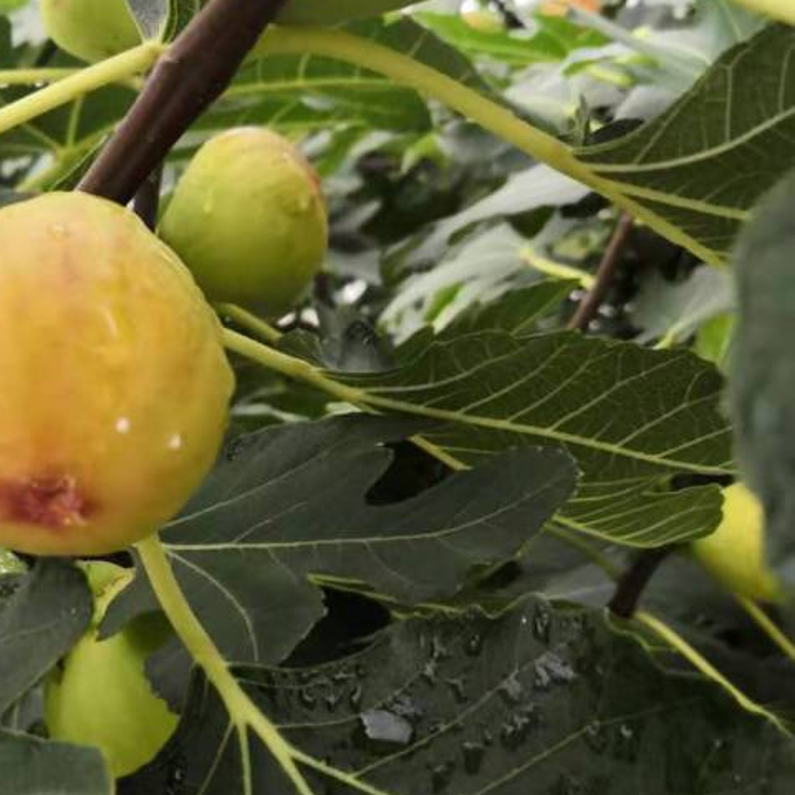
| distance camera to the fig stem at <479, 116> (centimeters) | 34 |
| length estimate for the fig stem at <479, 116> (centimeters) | 8 |
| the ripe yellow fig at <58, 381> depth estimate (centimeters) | 30 |
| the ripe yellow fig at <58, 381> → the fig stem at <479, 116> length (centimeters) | 9 |
